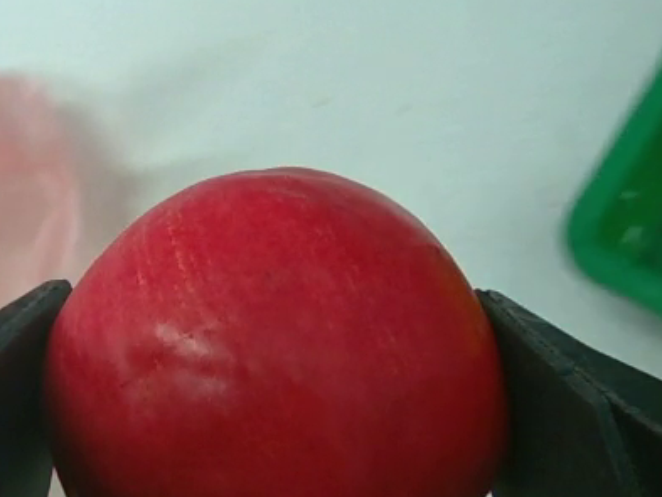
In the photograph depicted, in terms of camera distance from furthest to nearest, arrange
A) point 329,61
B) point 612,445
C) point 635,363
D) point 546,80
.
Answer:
point 329,61 → point 546,80 → point 635,363 → point 612,445

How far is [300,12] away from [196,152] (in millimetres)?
104

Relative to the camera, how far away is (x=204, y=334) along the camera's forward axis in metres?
0.098

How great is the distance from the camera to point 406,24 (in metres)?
0.395

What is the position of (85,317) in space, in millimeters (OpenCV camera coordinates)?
(-37, 10, 107)

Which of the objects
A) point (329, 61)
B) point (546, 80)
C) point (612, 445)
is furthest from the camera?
point (329, 61)

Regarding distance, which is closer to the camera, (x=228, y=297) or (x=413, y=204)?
(x=228, y=297)

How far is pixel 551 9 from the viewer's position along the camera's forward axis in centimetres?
36.3

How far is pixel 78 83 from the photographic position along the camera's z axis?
49.0 centimetres

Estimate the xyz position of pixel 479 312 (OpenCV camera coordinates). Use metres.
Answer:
(0.024, 0.010, 0.121)

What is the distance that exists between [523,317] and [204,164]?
1.054 ft

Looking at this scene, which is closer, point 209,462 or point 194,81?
point 209,462

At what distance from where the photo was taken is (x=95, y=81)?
485 millimetres

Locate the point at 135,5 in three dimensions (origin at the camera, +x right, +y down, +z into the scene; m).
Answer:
(-0.136, -0.168, 0.492)

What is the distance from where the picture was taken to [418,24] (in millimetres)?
391

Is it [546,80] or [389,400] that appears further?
[546,80]

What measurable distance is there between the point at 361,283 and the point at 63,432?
1.91 inches

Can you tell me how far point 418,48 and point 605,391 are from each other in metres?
0.319

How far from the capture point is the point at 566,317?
1.032 ft

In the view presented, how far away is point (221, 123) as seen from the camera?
426 millimetres

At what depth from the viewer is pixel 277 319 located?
0.099 m

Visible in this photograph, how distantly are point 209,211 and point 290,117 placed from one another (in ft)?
0.996
